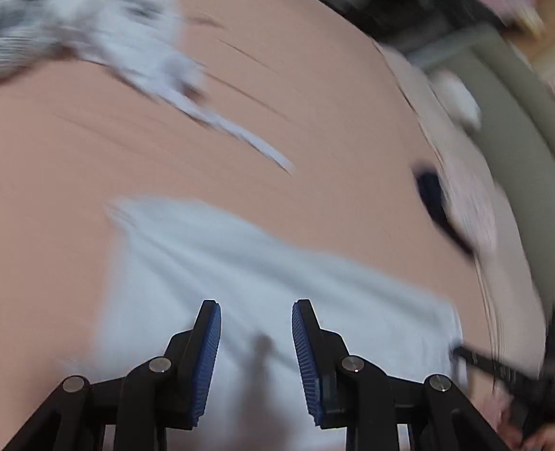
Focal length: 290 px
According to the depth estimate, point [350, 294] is 23.3 centimetres from the camera.
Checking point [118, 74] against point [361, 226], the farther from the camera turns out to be point [361, 226].
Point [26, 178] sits 12.7 centimetres from the camera.
